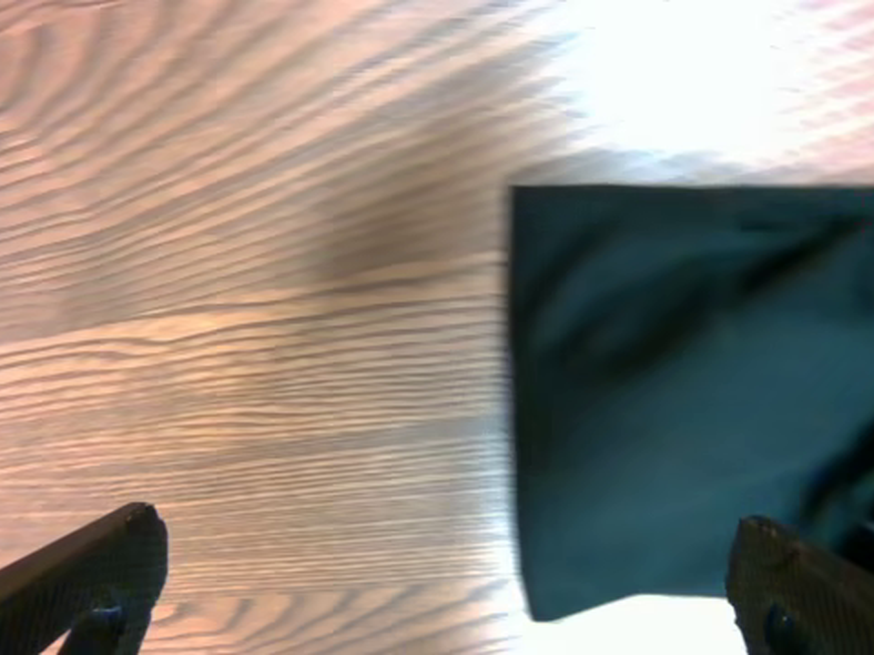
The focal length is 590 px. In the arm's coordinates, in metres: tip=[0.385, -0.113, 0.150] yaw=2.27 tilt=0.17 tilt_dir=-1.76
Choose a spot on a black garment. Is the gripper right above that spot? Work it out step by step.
Black garment: at (771, 335)
Spot straight below the gripper: (491, 289)
Gap right in the picture ≈ 0.097 m
Gap up in the picture ≈ -0.002 m
Picture right, in the arm's axes = (cos(yaw), sin(yaw)) = (cos(2.27), sin(2.27)) = (-0.644, 0.765)
Picture up, in the arm's axes = (-sin(yaw), cos(yaw)) = (-0.765, -0.644)
Move = gap right * picture right + gap up * picture up = 0.097 * (-0.644, 0.765) + (-0.002) * (-0.765, -0.644) = (-0.061, 0.075) m
Goal = tip + move = (0.385, -0.113) + (-0.061, 0.075) = (0.324, -0.038) m
Length of the move = sqrt((-0.061)^2 + 0.075^2) = 0.097 m
Lined up (within 0.02 m)? 0.097 >= 0.02, so no
